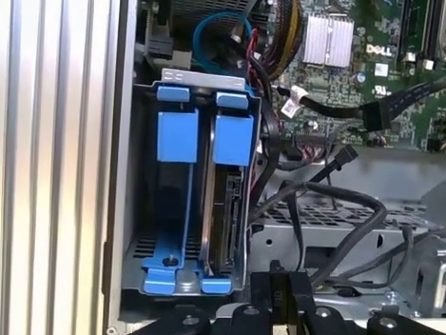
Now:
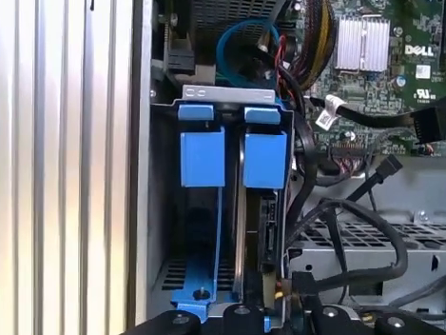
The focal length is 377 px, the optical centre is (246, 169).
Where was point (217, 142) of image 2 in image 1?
[191, 122]
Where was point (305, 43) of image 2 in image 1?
[276, 36]
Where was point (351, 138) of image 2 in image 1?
[314, 127]
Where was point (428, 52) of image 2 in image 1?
[387, 52]
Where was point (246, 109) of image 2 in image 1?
[218, 94]
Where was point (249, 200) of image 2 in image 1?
[217, 175]
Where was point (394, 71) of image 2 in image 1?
[355, 68]
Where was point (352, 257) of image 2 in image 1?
[308, 233]
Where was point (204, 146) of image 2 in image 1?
[180, 125]
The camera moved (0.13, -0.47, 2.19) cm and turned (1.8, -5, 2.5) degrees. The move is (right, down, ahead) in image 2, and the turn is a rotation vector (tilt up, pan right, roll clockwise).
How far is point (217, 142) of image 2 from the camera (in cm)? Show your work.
Match in image 1: (191, 122)
Lens distortion: small
With the camera's turn undone = (191, 122) rotated by (-1.8, 5, -2.5) degrees = (223, 136)
Shift in x = 223 - 217 = 6 px, too small to triangulate
Depth by eye ≈ 17.9 cm
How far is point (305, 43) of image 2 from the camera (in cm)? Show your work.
Match in image 1: (276, 36)
Lens distortion: small
With the camera's turn undone = (276, 36) rotated by (-1.8, 5, -2.5) degrees = (303, 46)
Shift in y = 46 - 43 = 3 px, too small to triangulate
Depth by eye ≈ 24.9 cm
